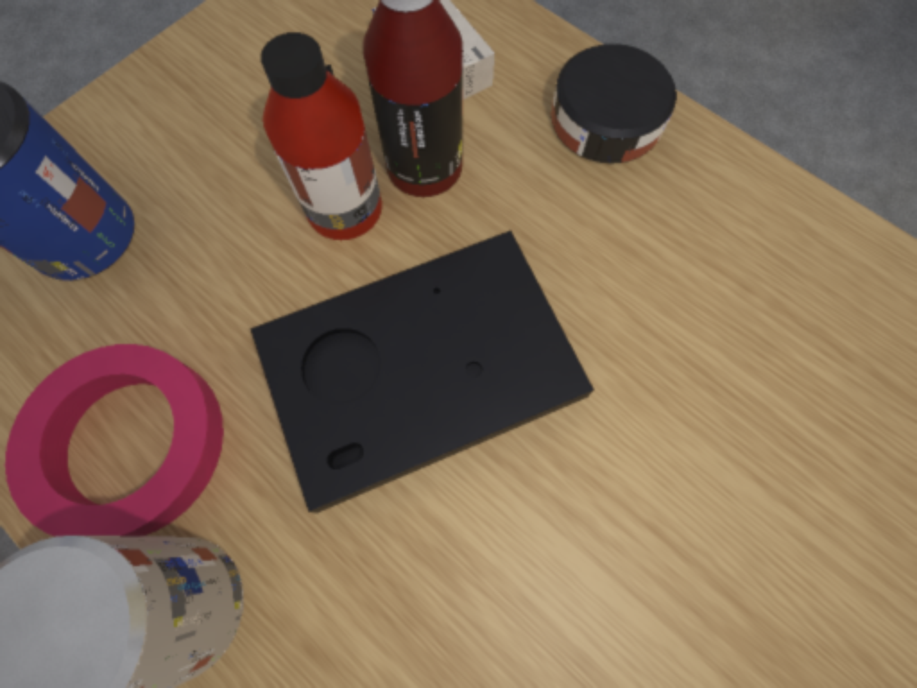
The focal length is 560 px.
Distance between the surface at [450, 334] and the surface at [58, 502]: 9.4 inches
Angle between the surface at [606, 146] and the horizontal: 89 degrees
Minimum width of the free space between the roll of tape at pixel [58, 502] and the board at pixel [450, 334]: 1.4 inches
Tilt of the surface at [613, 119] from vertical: 89 degrees
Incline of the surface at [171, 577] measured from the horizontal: 90 degrees
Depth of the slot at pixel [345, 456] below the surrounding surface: 0.6 inches
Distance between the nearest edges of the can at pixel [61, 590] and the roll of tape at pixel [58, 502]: 0.3 inches
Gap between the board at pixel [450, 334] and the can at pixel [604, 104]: 3.5 inches
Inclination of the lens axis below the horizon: 70 degrees
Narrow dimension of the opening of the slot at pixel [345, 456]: 0.5 inches
